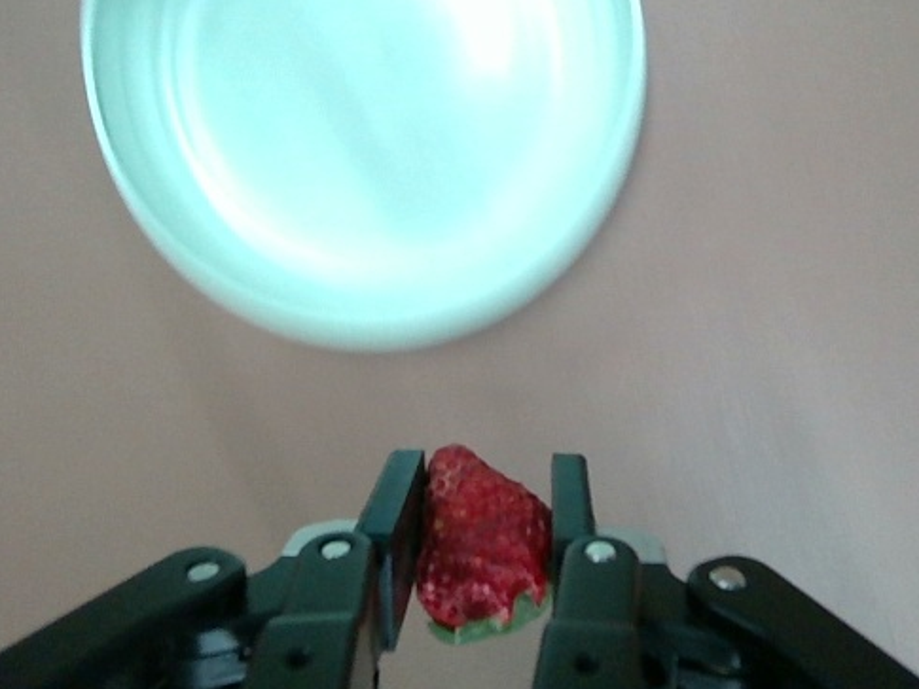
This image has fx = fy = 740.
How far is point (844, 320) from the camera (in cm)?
28.3
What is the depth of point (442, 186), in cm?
27.9
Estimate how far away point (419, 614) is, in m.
0.301
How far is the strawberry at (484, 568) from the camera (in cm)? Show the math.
True span ≈ 3.2 cm
Edges: (481, 636), (489, 466)
Apparent span = sqrt((489 - 481)^2 + (636 - 466)^2) = 170 px
Depth = focal length * true span / apparent span = 740 * 3.2 / 170 = 13.9 cm
